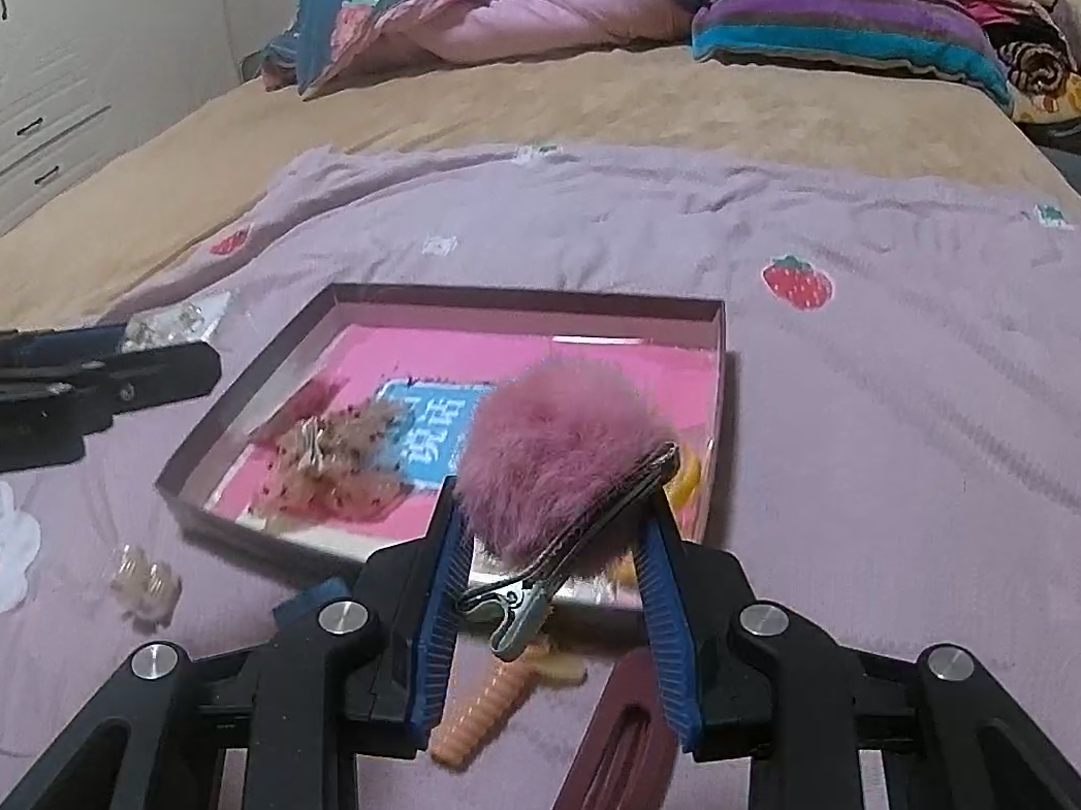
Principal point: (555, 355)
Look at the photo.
Using a camera-centered coordinate system with x right, y down, z forward, where is the fluffy pink pompom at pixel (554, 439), in centimetres?

(0.0, 1.6, 10.2)

where is the maroon clip relative to the camera? answer as x, y, z in centimetres, using x right, y down, z forward.

(2.1, 17.6, 19.1)

